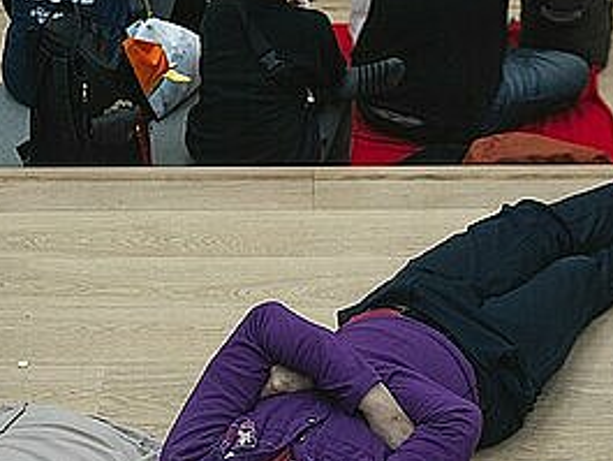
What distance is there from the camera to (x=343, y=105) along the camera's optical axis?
3.33 metres

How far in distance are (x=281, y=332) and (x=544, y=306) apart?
51 centimetres

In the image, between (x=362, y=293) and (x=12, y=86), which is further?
(x=12, y=86)

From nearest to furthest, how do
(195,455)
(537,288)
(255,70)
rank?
(195,455), (537,288), (255,70)

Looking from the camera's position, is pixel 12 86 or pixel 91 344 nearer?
pixel 91 344

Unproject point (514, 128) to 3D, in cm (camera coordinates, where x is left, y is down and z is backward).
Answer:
(-45, -22, -362)

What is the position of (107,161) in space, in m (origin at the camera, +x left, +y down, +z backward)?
(0.38, -0.13, -3.16)

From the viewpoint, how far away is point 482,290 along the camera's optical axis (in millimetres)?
2632

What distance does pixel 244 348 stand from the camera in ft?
7.63

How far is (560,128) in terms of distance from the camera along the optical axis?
144 inches

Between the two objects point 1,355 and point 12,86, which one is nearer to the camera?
point 1,355

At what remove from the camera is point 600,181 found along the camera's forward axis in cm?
304

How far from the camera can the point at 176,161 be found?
333 cm

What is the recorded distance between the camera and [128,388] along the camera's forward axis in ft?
8.60

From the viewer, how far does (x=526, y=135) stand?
340 centimetres

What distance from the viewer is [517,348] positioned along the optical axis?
2514 mm

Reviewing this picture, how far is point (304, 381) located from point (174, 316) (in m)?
0.51

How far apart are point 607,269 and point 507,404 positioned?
39cm

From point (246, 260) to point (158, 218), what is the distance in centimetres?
21

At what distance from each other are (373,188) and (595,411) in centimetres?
69

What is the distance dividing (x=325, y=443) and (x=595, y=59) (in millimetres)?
1885

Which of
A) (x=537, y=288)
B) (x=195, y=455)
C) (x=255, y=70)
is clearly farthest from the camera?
(x=255, y=70)

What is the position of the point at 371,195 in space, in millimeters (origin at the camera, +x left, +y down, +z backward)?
(-118, -63, -3048)
